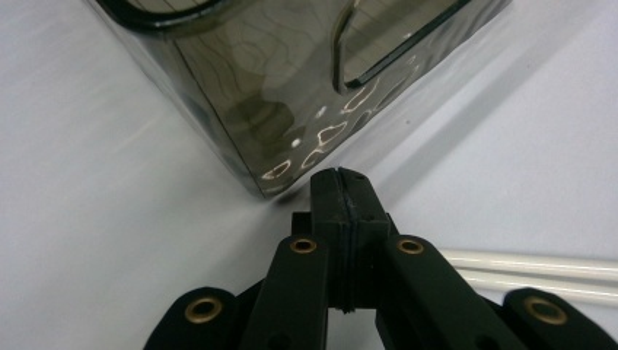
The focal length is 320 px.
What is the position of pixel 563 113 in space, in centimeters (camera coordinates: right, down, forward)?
(10.0, -2.4, 12.3)

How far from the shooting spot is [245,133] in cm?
7.5

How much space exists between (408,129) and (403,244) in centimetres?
6.6

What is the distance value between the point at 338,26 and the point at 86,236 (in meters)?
0.119

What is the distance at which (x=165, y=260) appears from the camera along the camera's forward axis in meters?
0.114

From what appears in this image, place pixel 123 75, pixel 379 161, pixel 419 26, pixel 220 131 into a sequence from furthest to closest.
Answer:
1. pixel 123 75
2. pixel 379 161
3. pixel 419 26
4. pixel 220 131

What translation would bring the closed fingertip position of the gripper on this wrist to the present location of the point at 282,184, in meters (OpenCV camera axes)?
(-0.019, -0.004, 0.001)

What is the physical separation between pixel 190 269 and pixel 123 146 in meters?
0.062

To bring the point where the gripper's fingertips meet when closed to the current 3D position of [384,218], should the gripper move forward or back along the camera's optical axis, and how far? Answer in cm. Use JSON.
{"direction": "back", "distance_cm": 3.7}

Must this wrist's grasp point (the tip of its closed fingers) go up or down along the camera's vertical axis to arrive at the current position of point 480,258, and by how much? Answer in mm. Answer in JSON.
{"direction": "down", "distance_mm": 21}

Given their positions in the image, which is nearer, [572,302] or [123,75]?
[572,302]

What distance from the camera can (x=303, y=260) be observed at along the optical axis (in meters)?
0.066

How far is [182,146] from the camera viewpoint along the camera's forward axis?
0.130 metres

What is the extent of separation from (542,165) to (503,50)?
54mm

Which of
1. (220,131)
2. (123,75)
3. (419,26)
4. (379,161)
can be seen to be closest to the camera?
(220,131)

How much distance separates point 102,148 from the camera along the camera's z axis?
0.437ft

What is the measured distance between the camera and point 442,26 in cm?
10.8

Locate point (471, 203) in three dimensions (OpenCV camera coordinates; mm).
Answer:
(58, 10, 113)

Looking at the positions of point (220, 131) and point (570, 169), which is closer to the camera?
point (220, 131)

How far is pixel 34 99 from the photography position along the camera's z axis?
0.146 metres

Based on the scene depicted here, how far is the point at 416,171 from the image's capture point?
0.391ft

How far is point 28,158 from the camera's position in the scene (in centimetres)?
13.5

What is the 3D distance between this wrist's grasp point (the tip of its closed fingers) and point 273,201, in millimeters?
24

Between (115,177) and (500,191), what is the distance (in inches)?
5.86

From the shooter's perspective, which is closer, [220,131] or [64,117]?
[220,131]

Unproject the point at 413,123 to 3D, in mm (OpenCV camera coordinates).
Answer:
(42, -21, 126)

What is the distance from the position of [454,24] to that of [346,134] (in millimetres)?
56
